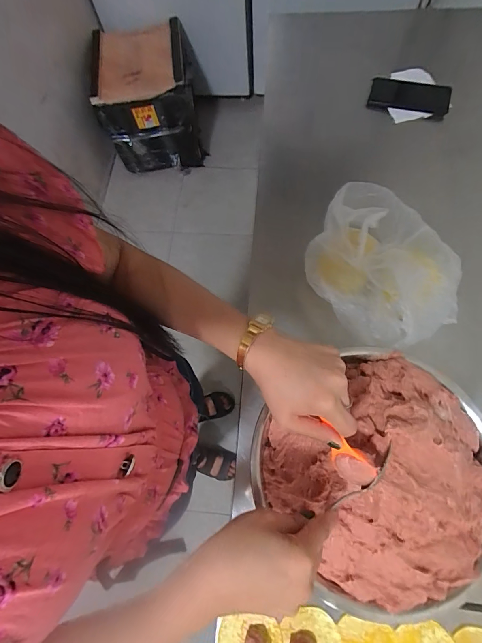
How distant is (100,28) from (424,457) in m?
1.936

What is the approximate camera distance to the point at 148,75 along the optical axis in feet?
4.620

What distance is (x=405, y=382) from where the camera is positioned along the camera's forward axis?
14.52 inches

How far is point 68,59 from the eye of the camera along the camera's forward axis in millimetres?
1332

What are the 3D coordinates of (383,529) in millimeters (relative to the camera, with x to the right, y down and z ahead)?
(143, 208, 323)

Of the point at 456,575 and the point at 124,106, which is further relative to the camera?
the point at 124,106

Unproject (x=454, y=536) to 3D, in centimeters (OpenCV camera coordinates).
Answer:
(23.1, 23.3, 34.8)

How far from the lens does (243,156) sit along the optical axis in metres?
1.631

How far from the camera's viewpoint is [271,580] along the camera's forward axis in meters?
0.233

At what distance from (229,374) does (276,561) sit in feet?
3.589

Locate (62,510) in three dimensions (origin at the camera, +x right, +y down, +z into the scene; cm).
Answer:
(-11.0, 11.6, 19.8)

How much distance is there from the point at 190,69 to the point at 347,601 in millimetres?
1958

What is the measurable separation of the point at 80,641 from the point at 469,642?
1.575 ft

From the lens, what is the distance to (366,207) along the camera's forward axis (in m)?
0.492

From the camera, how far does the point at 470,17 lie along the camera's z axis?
74.2 cm

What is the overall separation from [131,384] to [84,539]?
0.331ft

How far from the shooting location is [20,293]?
187 millimetres

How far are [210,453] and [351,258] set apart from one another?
967 millimetres

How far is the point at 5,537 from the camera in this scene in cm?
16.7

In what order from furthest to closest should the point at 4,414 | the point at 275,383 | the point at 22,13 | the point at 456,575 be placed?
the point at 22,13 → the point at 456,575 → the point at 275,383 → the point at 4,414

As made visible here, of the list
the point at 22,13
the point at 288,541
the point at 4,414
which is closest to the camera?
the point at 4,414

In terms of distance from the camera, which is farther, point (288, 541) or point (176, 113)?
point (176, 113)

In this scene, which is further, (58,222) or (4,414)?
(58,222)
